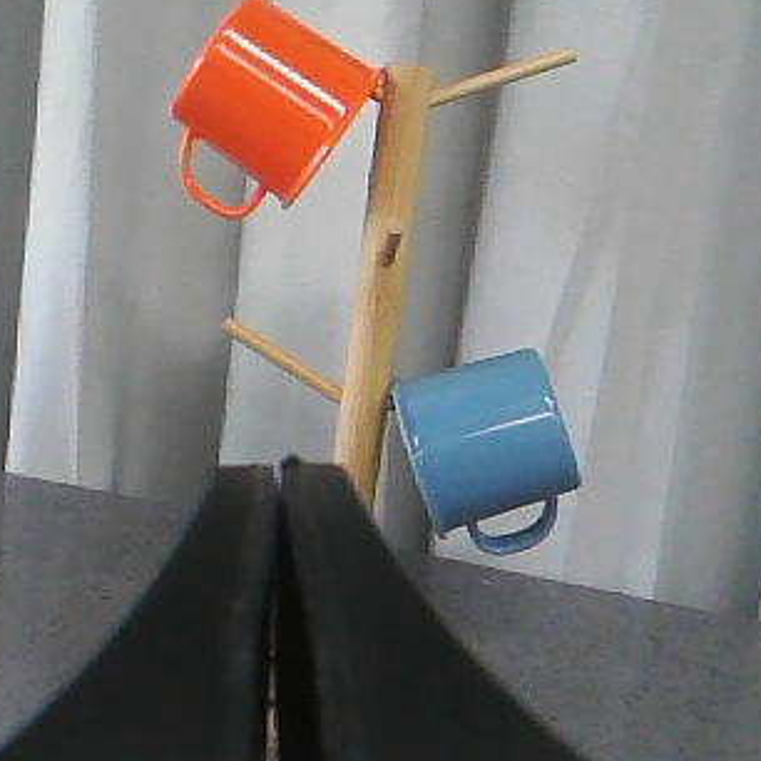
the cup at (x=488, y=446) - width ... 68 mm.
